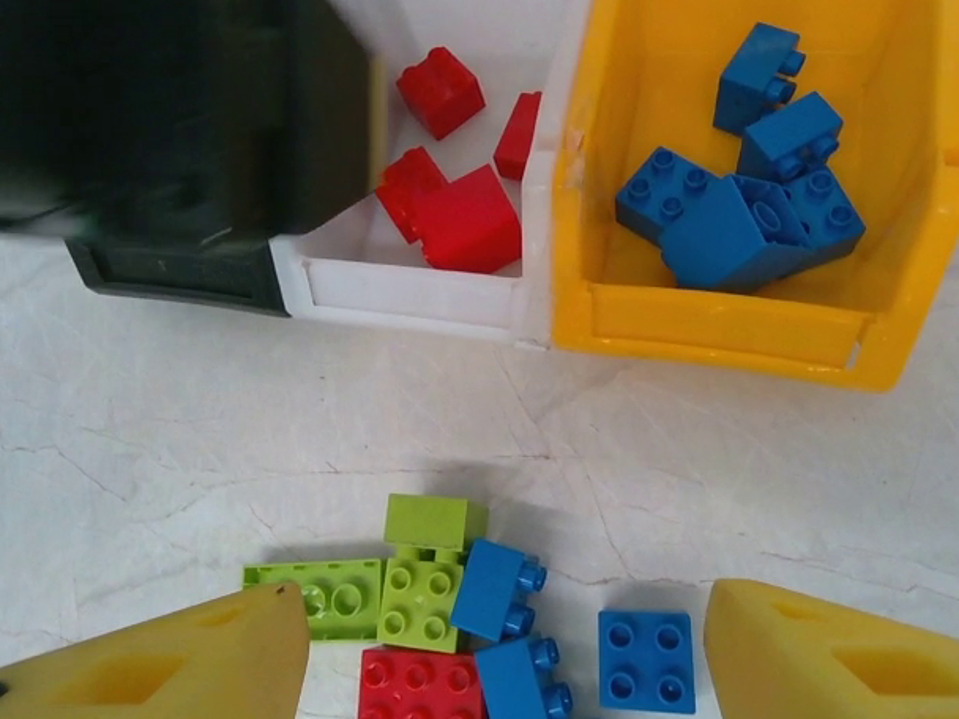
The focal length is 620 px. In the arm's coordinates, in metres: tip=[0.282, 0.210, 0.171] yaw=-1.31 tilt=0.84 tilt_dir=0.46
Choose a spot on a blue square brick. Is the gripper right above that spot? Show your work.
Blue square brick: at (647, 647)
Spot straight below the gripper: (594, 611)
Offset right in the picture: about 0.019 m
Offset up in the picture: about -0.012 m
Picture right, in the arm's axes = (cos(yaw), sin(yaw)) = (cos(-1.31), sin(-1.31)) = (0.258, -0.966)
Picture up, in the arm's axes = (-sin(yaw), cos(yaw)) = (0.966, 0.258)
Move = offset right * picture right + offset up * picture up = 0.019 * (0.258, -0.966) + (-0.012) * (0.966, 0.258) = (-0.007, -0.021) m
New position = tip + move = (0.282, 0.210) + (-0.007, -0.021) = (0.275, 0.189) m
Length of the move = sqrt((-0.007)^2 + (-0.021)^2) = 0.022 m
Lined up (within 0.02 m)? 0.022 >= 0.02, so no
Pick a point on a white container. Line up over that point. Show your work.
White container: at (352, 271)
Spot straight below the gripper: (594, 611)
Offset right in the picture: about -0.087 m
Offset up in the picture: about 0.133 m
Picture right, in the arm's axes = (cos(yaw), sin(yaw)) = (cos(-1.31), sin(-1.31)) = (0.258, -0.966)
Picture up, in the arm's axes = (-sin(yaw), cos(yaw)) = (0.966, 0.258)
Move = offset right * picture right + offset up * picture up = -0.087 * (0.258, -0.966) + 0.133 * (0.966, 0.258) = (0.106, 0.118) m
New position = tip + move = (0.282, 0.210) + (0.106, 0.118) = (0.388, 0.328) m
Length of the move = sqrt(0.106^2 + 0.118^2) = 0.159 m
Lined up already (within 0.02 m)? 0.159 >= 0.02, so no
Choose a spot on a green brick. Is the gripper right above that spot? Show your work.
Green brick: at (341, 590)
Spot straight below the gripper: (594, 611)
Offset right in the picture: about -0.101 m
Offset up in the picture: about 0.008 m
Picture right, in the arm's axes = (cos(yaw), sin(yaw)) = (cos(-1.31), sin(-1.31)) = (0.258, -0.966)
Picture up, in the arm's axes = (-sin(yaw), cos(yaw)) = (0.966, 0.258)
Move = offset right * picture right + offset up * picture up = -0.101 * (0.258, -0.966) + 0.008 * (0.966, 0.258) = (-0.018, 0.100) m
New position = tip + move = (0.282, 0.210) + (-0.018, 0.100) = (0.264, 0.310) m
Length of the move = sqrt((-0.018)^2 + 0.100^2) = 0.102 m
Lined up (within 0.02 m)? 0.102 >= 0.02, so no
